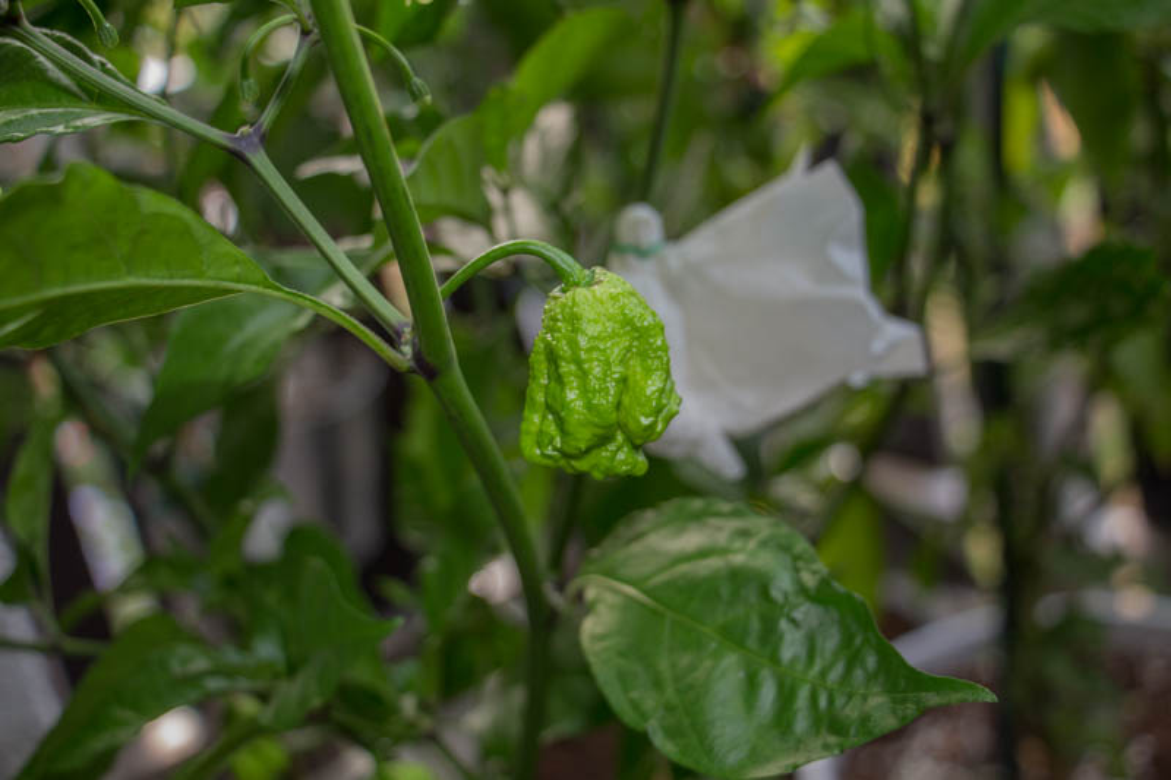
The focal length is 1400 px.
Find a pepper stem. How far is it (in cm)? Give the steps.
Location: (521, 248)
Edge pixels: (444, 283), (592, 272)
Size in the image = sqrt((592 - 444)^2 + (283 - 272)^2) = 148 px
True size: about 2.4 cm
Distance = focal length * true size / size in the image = 1400 * 2.4 / 148 = 22.7 cm
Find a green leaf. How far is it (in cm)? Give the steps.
Location: (215, 359)
Edge pixels: (135, 442), (281, 300)
Size in the image = sqrt((281 - 135)^2 + (442 - 300)^2) = 204 px
True size: about 4.3 cm
Distance = focal length * true size / size in the image = 1400 * 4.3 / 204 = 29.5 cm
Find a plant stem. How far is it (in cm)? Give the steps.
Location: (249, 157)
Edge pixels: (18, 16), (407, 321)
Size in the image = sqrt((407 - 18)^2 + (321 - 16)^2) = 494 px
True size: about 8.5 cm
Distance = focal length * true size / size in the image = 1400 * 8.5 / 494 = 24.1 cm
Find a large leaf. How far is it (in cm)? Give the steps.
Location: (507, 116)
Edge pixels: (419, 210), (609, 8)
Size in the image = sqrt((609 - 419)^2 + (210 - 8)^2) = 277 px
True size: about 6.2 cm
Distance = focal length * true size / size in the image = 1400 * 6.2 / 277 = 31.3 cm
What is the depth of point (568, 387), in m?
0.23
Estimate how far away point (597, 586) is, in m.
0.29
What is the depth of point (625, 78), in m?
0.45
